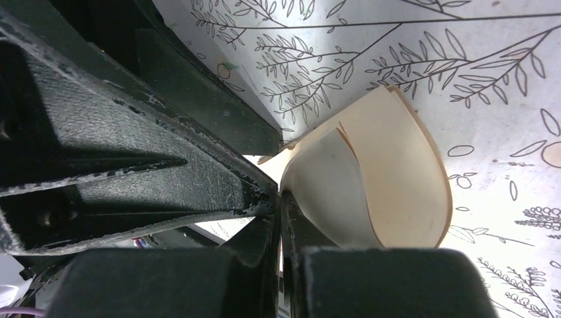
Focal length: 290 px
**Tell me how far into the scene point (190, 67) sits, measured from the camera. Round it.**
Roughly 13 cm.

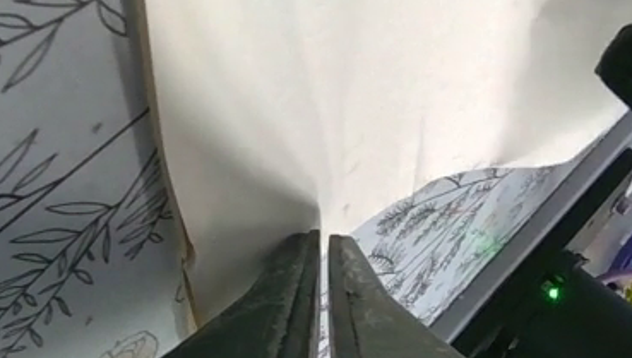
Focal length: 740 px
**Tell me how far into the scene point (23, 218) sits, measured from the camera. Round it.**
Roughly 9 cm.

